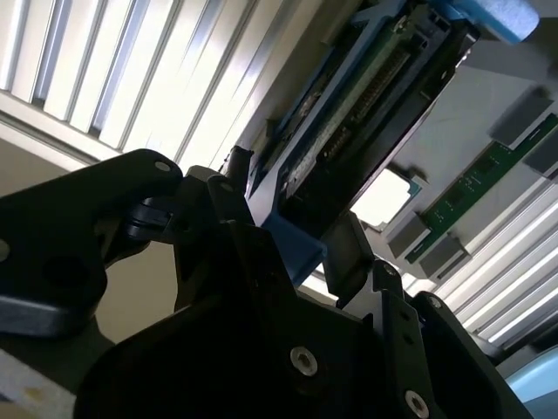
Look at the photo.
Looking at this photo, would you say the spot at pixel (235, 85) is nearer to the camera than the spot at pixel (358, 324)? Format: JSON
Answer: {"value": false}
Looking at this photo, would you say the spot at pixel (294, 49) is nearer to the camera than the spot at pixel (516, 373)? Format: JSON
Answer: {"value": true}
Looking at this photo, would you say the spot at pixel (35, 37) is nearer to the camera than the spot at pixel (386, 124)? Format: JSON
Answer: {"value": false}
